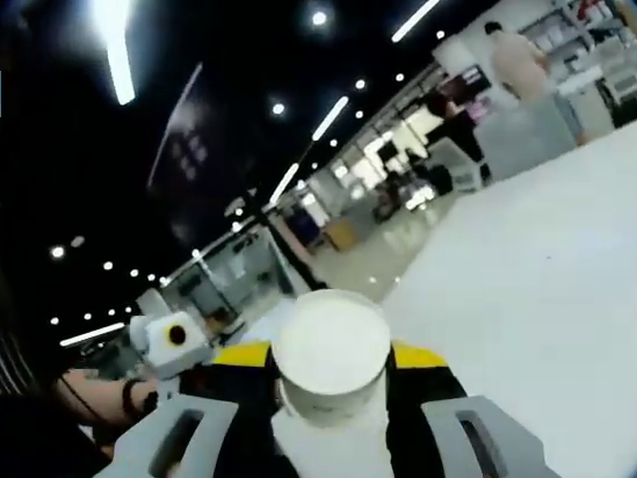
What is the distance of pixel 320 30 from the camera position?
94.38 inches

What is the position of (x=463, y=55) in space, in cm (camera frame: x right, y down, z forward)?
(273.0, -352.5, 309.4)

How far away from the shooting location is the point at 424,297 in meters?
0.601

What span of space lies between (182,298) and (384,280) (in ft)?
17.891

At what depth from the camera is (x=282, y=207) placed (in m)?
6.136

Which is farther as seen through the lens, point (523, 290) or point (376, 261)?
point (376, 261)

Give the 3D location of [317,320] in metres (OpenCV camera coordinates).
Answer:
(-0.001, 0.036, 0.103)

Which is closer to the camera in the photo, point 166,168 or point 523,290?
point 523,290

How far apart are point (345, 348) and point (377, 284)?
10.556 ft

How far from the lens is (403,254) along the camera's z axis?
3.408m

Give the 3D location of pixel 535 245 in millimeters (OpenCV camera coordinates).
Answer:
(495, 17, 402)

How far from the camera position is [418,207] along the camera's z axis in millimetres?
4997

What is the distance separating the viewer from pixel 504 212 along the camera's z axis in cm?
63.4

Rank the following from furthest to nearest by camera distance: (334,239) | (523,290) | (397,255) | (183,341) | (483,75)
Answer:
(334,239) → (397,255) → (483,75) → (523,290) → (183,341)

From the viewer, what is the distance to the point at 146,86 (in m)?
1.707

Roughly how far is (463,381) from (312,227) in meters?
5.819

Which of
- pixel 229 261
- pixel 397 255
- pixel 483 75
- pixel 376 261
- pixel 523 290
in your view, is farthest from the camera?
pixel 229 261

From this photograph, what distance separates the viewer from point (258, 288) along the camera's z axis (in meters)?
6.229

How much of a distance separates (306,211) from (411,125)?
10.670ft

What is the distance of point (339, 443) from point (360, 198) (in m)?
5.651

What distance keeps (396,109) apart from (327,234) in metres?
3.452

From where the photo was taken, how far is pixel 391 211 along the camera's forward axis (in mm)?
5604

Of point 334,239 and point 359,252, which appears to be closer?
point 359,252
